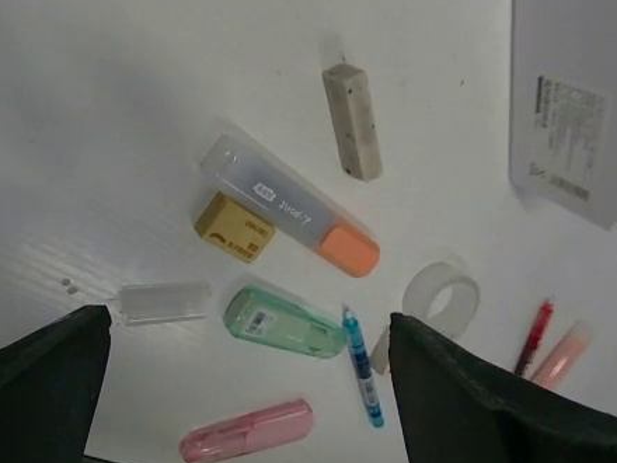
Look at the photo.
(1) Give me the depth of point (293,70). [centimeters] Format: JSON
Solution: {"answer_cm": 24.7}
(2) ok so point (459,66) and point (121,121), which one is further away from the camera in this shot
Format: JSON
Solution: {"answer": "point (459,66)"}
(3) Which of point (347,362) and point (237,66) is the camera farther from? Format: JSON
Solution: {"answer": "point (347,362)"}
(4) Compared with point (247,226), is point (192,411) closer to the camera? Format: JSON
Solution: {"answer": false}
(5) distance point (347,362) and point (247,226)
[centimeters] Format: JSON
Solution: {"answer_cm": 14.4}
